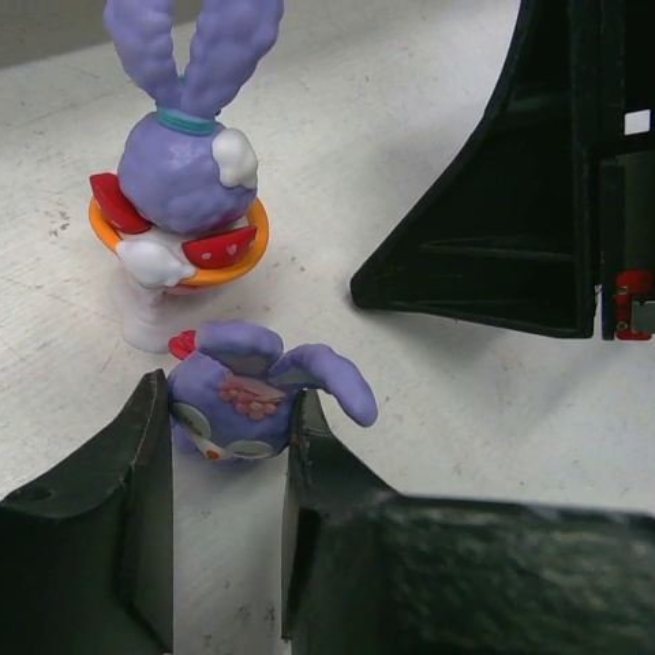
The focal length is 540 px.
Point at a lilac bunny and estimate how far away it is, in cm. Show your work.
Location: (187, 167)
Edges: (193, 37), (193, 234)
Size in pixels = 234 − 37 = 197 px
Actual size ≈ 4.6 cm
Distance from the camera = focal length × actual size ÷ size in pixels = 540 × 4.6 ÷ 197 = 12.6 cm
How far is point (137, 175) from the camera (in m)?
0.132
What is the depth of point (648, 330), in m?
0.131
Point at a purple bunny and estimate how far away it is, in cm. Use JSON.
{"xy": [235, 388], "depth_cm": 12.6}
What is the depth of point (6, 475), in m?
0.159
